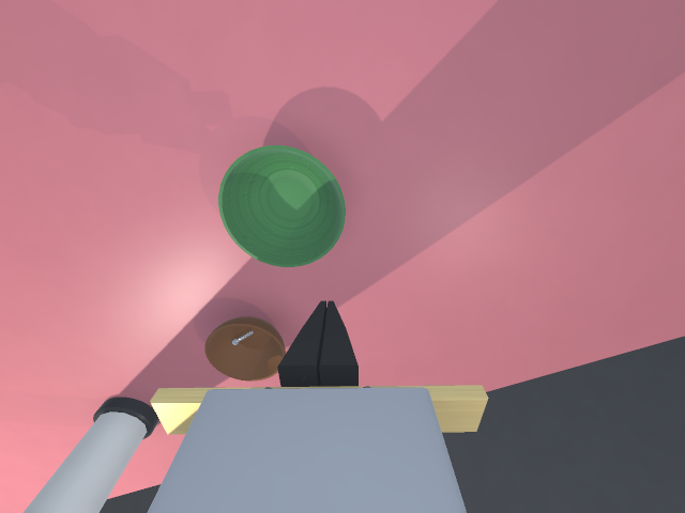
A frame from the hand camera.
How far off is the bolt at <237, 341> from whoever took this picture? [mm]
Its depth is about 369 mm.

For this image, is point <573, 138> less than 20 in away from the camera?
Yes

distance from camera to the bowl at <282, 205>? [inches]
It's roughly 11.4 in from the lens.

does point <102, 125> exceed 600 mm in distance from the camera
No

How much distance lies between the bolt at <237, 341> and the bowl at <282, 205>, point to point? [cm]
It's about 20.1 cm.

